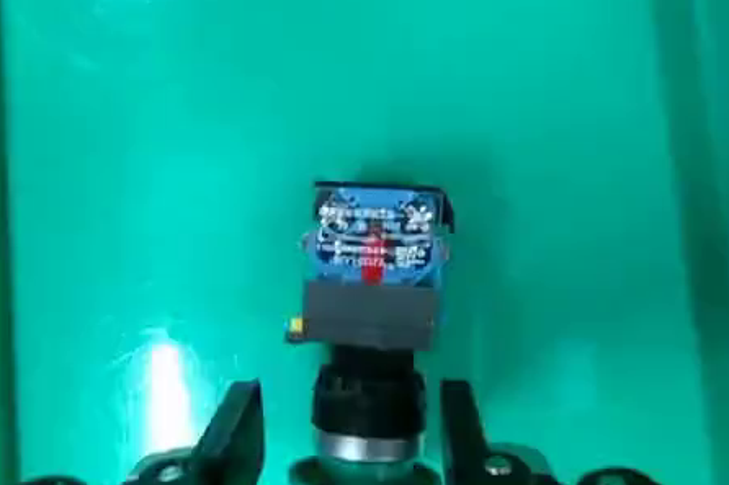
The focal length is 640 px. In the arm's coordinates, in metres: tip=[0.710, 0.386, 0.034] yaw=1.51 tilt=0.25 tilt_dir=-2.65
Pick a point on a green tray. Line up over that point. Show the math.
Green tray: at (79, 116)
Spot straight below the gripper: (354, 405)
Offset right in the image ≈ -0.091 m
Offset up in the image ≈ 0.080 m
Image right, in the arm's axes = (cos(yaw), sin(yaw)) = (cos(1.51), sin(1.51)) = (0.061, 0.998)
Image up, in the arm's axes = (-sin(yaw), cos(yaw)) = (-0.998, 0.061)
Move = offset right × image right + offset up × image up = -0.091 × (0.061, 0.998) + 0.080 × (-0.998, 0.061) = (-0.085, -0.086) m
New position = tip + move = (0.710, 0.386) + (-0.085, -0.086) = (0.625, 0.300) m
Distance to move = √((-0.085)² + (-0.086)²) = 0.121 m
Lined up before moving (within 0.02 m)? 0.121 ≥ 0.02, so no
